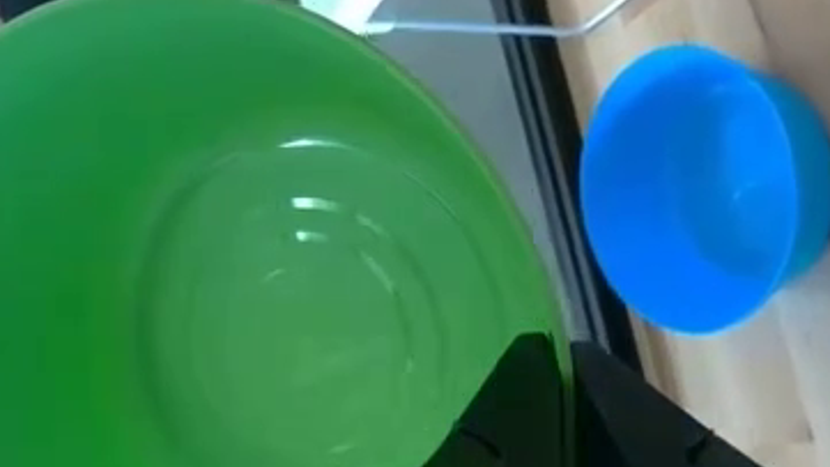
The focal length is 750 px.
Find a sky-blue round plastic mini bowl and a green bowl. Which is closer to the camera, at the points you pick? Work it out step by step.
Sky-blue round plastic mini bowl: at (709, 169), depth ≈ 34.8 cm
Green bowl: at (198, 288), depth ≈ 14.5 cm
Compare the depths: 14.5 < 34.8
Closer: green bowl
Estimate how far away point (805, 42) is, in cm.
30.0
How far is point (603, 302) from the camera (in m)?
0.410
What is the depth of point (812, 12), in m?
0.296
